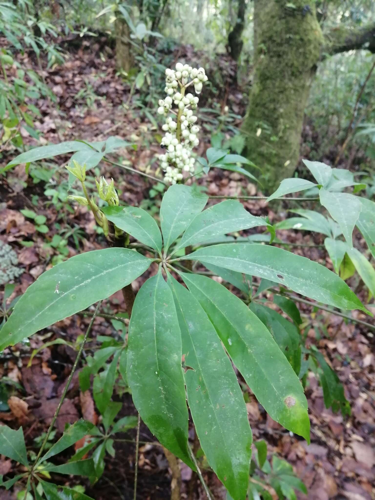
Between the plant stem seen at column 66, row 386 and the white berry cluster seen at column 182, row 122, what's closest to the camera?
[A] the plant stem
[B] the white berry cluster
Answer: A
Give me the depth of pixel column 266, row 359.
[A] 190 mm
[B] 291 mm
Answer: B
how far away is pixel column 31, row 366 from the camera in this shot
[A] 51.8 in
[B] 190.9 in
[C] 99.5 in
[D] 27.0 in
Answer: D
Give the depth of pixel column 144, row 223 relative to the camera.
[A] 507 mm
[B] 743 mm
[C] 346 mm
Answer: C
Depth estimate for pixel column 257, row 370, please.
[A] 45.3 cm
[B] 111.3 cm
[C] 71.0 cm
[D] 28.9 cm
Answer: D
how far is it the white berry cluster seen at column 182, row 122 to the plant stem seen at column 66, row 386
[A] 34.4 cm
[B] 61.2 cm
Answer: A
